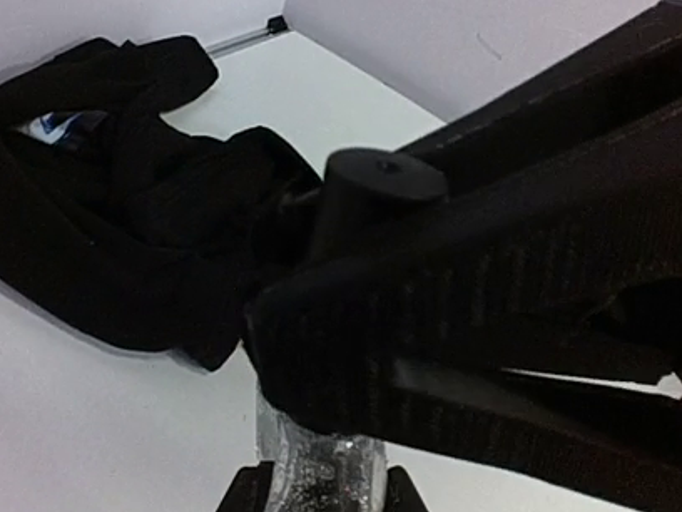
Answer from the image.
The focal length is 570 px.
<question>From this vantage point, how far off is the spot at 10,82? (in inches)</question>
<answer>16.5 inches</answer>
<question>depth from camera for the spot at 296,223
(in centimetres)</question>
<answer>8.2 centimetres</answer>
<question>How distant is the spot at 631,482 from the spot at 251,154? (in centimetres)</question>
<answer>46.5 centimetres</answer>
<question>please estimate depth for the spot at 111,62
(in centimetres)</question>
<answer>47.8 centimetres</answer>
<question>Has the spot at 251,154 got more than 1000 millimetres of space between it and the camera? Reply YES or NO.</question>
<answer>NO</answer>
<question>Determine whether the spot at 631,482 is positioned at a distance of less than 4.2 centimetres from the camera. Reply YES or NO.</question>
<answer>NO</answer>
